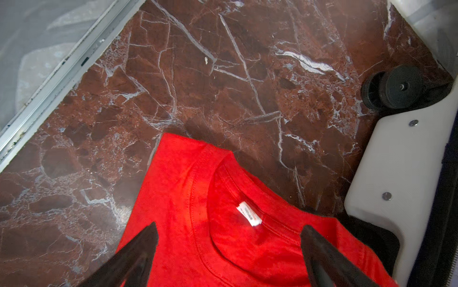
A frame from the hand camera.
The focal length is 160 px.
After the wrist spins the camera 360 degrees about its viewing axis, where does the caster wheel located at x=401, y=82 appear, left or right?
Right.
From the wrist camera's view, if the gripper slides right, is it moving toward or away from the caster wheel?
Toward.
